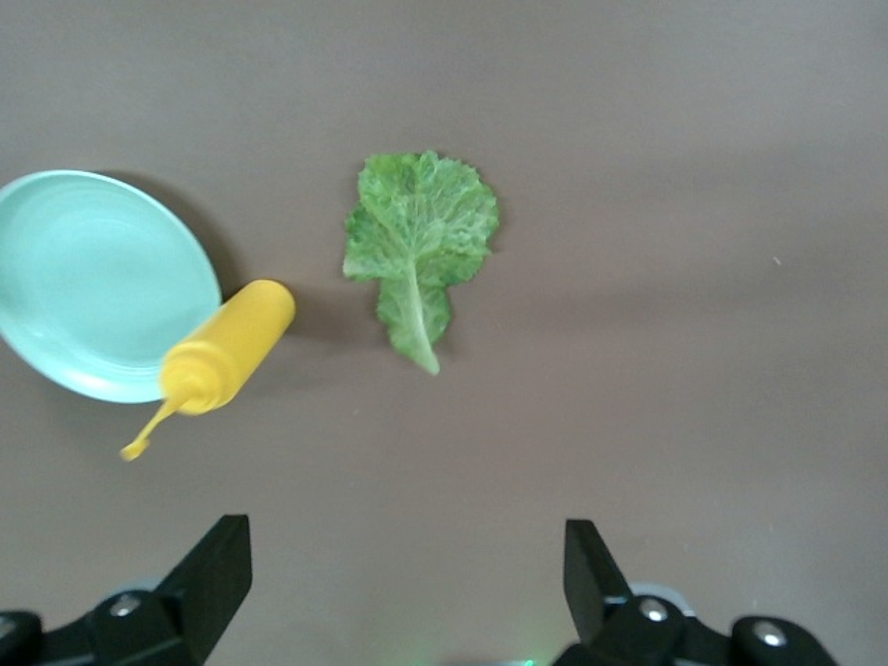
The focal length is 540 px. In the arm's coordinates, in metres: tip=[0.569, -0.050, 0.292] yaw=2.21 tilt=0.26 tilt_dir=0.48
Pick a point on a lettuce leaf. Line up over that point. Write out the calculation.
Lettuce leaf: pixel (421, 225)
Where the gripper would land: (445, 276)
Offset right in the image ≈ -0.018 m
Offset up in the image ≈ 0.043 m
Image right, in the arm's axes = (cos(yaw), sin(yaw)) = (cos(2.21), sin(2.21)) = (-0.597, 0.803)
Image up, in the arm's axes = (-sin(yaw), cos(yaw)) = (-0.803, -0.597)
Move = offset right * image right + offset up * image up = -0.018 * (-0.597, 0.803) + 0.043 * (-0.803, -0.597) = (-0.024, -0.040) m
Goal = tip + move = (0.569, -0.050) + (-0.024, -0.040) = (0.545, -0.090) m
Length of the move = sqrt((-0.024)^2 + (-0.040)^2) = 0.047 m
Lined up already (within 0.02 m)? 0.047 >= 0.02, so no
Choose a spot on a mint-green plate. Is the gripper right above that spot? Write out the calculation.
Mint-green plate: pixel (106, 278)
Where the gripper would land: (445, 276)
Offset right in the image ≈ -0.286 m
Offset up in the image ≈ -0.001 m
Image right, in the arm's axes = (cos(yaw), sin(yaw)) = (cos(2.21), sin(2.21)) = (-0.597, 0.803)
Image up, in the arm's axes = (-sin(yaw), cos(yaw)) = (-0.803, -0.597)
Move = offset right * image right + offset up * image up = -0.286 * (-0.597, 0.803) + (-0.001) * (-0.803, -0.597) = (0.172, -0.229) m
Goal = tip + move = (0.569, -0.050) + (0.172, -0.229) = (0.741, -0.279) m
Length of the move = sqrt(0.172^2 + (-0.229)^2) = 0.286 m
Lined up (within 0.02 m)? 0.286 >= 0.02, so no
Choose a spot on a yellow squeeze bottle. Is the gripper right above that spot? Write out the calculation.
Yellow squeeze bottle: pixel (204, 371)
Where the gripper would land: (445, 276)
Offset right in the image ≈ -0.139 m
Offset up in the image ≈ -0.020 m
Image right, in the arm's axes = (cos(yaw), sin(yaw)) = (cos(2.21), sin(2.21)) = (-0.597, 0.803)
Image up, in the arm's axes = (-sin(yaw), cos(yaw)) = (-0.803, -0.597)
Move = offset right * image right + offset up * image up = -0.139 * (-0.597, 0.803) + (-0.020) * (-0.803, -0.597) = (0.099, -0.100) m
Goal = tip + move = (0.569, -0.050) + (0.099, -0.100) = (0.668, -0.150) m
Length of the move = sqrt(0.099^2 + (-0.100)^2) = 0.141 m
Lined up (within 0.02 m)? 0.141 >= 0.02, so no
